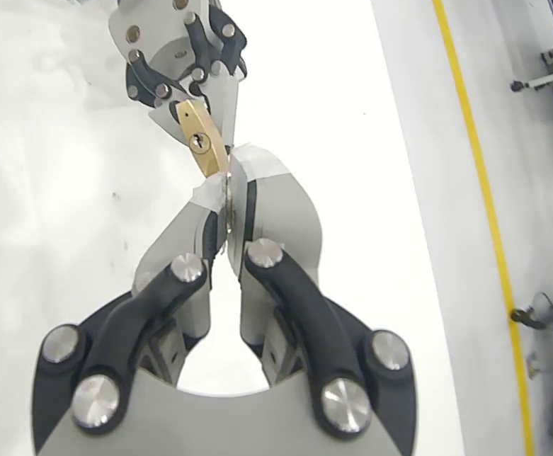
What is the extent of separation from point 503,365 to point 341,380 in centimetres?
232.9

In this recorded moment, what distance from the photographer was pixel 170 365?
85mm

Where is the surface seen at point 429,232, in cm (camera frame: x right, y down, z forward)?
(71.7, 1.7, 176.6)

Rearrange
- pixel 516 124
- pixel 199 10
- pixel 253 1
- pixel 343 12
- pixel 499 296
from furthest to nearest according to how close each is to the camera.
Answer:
pixel 516 124 → pixel 499 296 → pixel 343 12 → pixel 253 1 → pixel 199 10

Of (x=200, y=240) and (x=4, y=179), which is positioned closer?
(x=200, y=240)

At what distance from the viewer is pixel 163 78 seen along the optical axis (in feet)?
0.640

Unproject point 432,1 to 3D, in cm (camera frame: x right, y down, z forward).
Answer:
(95.6, -135.0, 201.3)

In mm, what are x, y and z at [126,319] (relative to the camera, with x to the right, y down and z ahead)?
(-32, 20, 71)

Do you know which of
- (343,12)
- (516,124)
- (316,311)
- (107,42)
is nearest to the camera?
(316,311)

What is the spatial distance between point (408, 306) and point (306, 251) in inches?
19.37

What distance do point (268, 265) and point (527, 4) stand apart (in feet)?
12.494

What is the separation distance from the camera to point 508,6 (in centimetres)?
254.9

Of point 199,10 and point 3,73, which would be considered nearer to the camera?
point 199,10

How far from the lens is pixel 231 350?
1.278 ft

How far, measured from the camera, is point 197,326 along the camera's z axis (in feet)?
0.295

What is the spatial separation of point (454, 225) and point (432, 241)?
0.205 metres

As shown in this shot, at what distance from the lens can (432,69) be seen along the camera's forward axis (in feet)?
6.348

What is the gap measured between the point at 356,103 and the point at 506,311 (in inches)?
78.46

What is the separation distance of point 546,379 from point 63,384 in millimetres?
2823

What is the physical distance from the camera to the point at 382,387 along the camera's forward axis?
75mm

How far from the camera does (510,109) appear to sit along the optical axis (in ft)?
7.675

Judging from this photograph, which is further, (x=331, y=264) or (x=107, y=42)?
(x=331, y=264)

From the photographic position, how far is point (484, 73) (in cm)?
221.9
